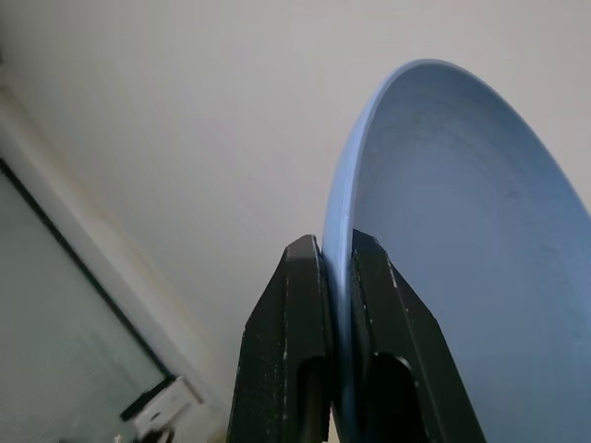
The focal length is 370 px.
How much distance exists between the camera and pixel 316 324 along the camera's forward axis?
64 mm

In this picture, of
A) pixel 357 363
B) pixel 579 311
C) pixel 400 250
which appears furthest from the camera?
pixel 579 311

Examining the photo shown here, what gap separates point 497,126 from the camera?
182mm

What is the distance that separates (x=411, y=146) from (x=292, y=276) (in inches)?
3.79

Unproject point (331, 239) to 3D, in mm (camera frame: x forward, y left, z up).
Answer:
(81, -9, -4)

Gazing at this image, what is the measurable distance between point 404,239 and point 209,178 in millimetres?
804

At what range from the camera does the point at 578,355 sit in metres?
0.17

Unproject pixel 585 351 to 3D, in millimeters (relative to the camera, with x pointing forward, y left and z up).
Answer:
(173, -142, -63)

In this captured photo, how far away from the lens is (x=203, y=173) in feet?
2.94

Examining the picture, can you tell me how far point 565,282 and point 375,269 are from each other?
173mm

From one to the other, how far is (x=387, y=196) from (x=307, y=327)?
0.08 m

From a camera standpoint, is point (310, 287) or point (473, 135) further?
point (473, 135)

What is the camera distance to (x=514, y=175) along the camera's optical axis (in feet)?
0.65

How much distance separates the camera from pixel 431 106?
0.15m

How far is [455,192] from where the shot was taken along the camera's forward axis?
0.17 meters

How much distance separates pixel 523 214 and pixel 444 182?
0.226 feet

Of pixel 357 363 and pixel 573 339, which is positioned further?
pixel 573 339

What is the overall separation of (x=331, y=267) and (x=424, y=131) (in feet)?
0.33

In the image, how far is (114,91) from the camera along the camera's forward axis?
91.7 centimetres

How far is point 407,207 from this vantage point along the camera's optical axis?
0.14 metres

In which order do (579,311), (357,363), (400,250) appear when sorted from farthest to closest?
(579,311), (400,250), (357,363)

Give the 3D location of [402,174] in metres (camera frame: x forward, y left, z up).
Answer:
(0.140, -0.043, 0.017)

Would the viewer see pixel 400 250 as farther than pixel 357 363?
Yes
